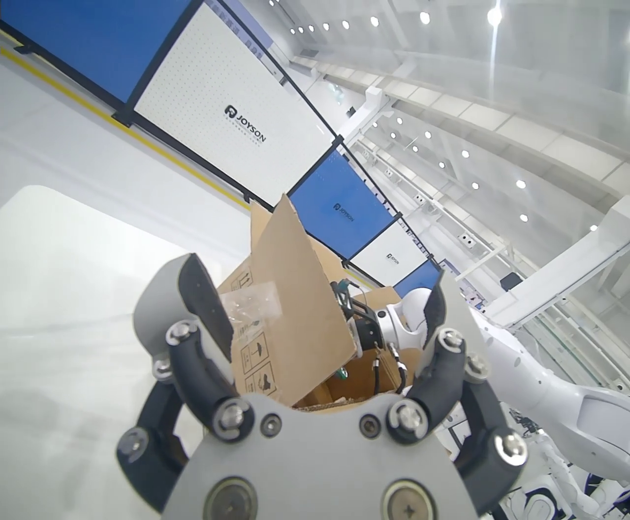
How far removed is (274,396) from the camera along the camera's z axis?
9.49 inches

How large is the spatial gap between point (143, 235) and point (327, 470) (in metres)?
0.526

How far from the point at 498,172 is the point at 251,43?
6.487 meters

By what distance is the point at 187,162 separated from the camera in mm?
2133

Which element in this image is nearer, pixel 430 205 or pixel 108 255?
pixel 108 255

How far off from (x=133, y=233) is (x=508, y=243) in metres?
7.431

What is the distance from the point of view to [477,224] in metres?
6.314

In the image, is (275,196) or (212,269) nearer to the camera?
(212,269)

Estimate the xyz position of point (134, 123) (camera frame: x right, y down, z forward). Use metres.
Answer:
(-1.513, -1.104, 1.800)

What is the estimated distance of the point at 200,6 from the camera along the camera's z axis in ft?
4.756

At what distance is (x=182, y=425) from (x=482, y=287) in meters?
7.115

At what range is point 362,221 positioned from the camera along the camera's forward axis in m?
3.223

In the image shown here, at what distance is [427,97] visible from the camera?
248.86 inches

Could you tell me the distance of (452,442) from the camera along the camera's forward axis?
91.69 inches

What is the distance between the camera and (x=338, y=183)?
2735 mm

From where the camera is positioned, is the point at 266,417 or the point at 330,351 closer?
the point at 266,417

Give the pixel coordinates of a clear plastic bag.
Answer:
(250,305)

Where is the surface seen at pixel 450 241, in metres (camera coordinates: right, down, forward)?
(3.454, -0.512, 6.264)
